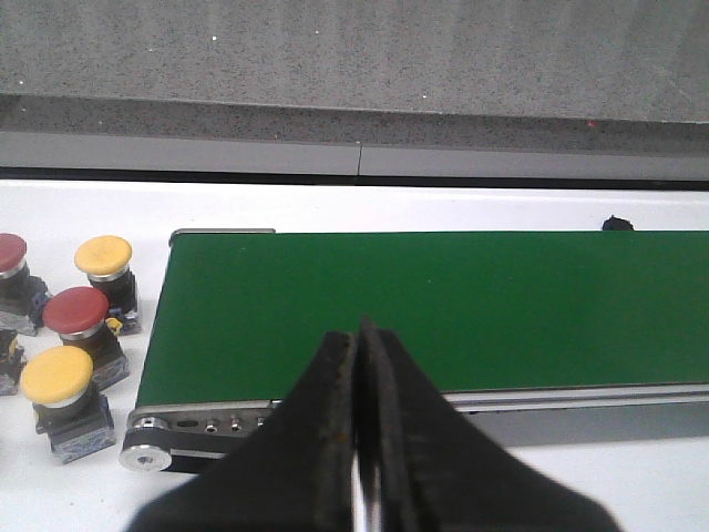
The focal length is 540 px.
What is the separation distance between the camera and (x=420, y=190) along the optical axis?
60.4 cm

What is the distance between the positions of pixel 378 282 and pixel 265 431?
1.074ft

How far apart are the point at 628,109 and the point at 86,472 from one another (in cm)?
59.3

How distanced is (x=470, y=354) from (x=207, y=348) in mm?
169

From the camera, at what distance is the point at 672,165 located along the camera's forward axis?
623 mm

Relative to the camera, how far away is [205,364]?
334 millimetres

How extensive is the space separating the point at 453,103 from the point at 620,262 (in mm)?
229

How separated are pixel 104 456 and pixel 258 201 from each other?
0.284 metres

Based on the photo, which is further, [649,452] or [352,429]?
[649,452]

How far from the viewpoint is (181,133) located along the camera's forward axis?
540 millimetres

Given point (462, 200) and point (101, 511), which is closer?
point (101, 511)

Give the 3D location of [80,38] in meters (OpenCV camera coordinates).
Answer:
(-0.299, -0.220, 0.595)

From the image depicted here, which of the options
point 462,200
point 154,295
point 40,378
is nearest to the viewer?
point 40,378

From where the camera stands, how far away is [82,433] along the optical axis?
0.340 meters

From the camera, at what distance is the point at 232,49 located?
0.607 metres

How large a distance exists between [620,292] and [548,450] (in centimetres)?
12.8

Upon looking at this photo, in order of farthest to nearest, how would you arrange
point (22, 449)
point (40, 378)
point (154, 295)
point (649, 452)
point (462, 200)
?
1. point (462, 200)
2. point (154, 295)
3. point (649, 452)
4. point (22, 449)
5. point (40, 378)

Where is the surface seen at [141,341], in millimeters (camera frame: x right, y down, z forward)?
(-167, 78, 427)

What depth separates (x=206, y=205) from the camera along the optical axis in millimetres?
552

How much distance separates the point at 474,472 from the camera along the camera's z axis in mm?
63

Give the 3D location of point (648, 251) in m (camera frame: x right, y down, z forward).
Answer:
(0.239, 0.008, 0.447)

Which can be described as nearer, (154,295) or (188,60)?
(154,295)

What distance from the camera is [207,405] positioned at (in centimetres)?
31.4
